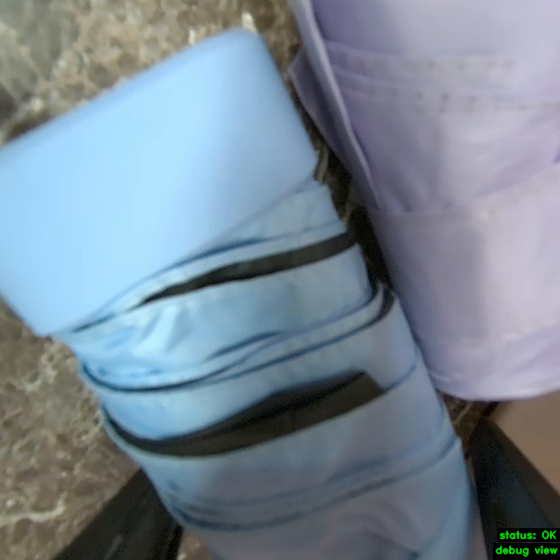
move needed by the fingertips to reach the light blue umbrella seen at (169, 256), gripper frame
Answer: Move 2.6 cm to the left, 6.4 cm up and 1.7 cm back.
